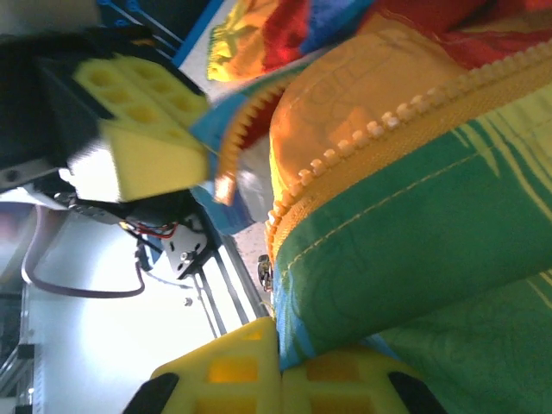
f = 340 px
Find out if the surface at (311, 281) is farther than 5 cm from the camera

yep

Range to the surface at (40, 350)? Answer in a sentence.

The camera is 61.8 cm from the surface at (40, 350).

Between the surface at (259, 302) and the surface at (34, 320), what's the distance? Answer in a sentence.

That's roughly 62.0 cm.

Give the depth of the surface at (34, 320) relative to the camera. Tell me briefly.

68.0 cm, roughly.

hey which is further back, the surface at (259, 302) or the surface at (440, 336)
Tell me briefly.

the surface at (259, 302)

